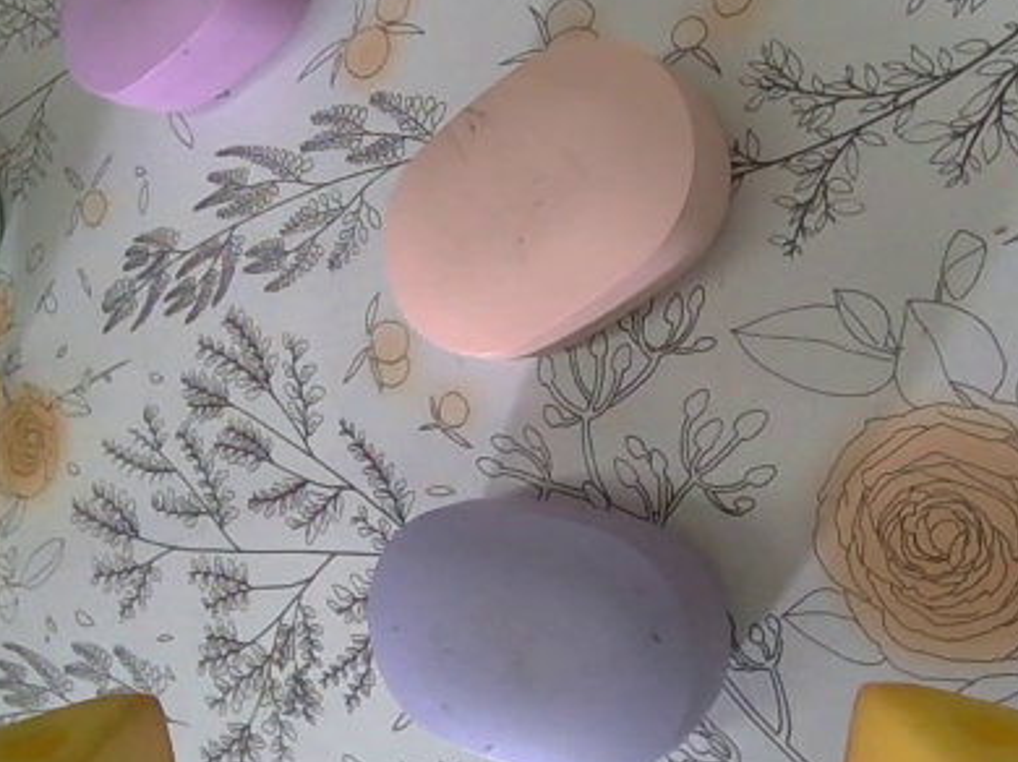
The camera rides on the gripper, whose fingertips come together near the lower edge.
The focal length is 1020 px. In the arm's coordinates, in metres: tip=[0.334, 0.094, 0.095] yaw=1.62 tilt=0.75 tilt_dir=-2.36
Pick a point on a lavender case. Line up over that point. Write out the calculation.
Lavender case: pixel (546, 635)
Where the gripper would land: (780, 613)
Error right in the image ≈ -0.027 m
Error up in the image ≈ -0.002 m
Image right, in the arm's axes = (cos(yaw), sin(yaw)) = (cos(1.62), sin(1.62)) = (-0.049, 0.999)
Image up, in the arm's axes = (-sin(yaw), cos(yaw)) = (-0.999, -0.049)
Move = error right × image right + error up × image up = -0.027 × (-0.049, 0.999) + (-0.002) × (-0.999, -0.049) = (0.003, -0.027) m
New position = tip + move = (0.334, 0.094) + (0.003, -0.027) = (0.337, 0.067) m
Distance to move = √(0.003² + (-0.027)²) = 0.027 m
Lined up before the move (within 0.02 m)? 0.027 ≥ 0.02, so no
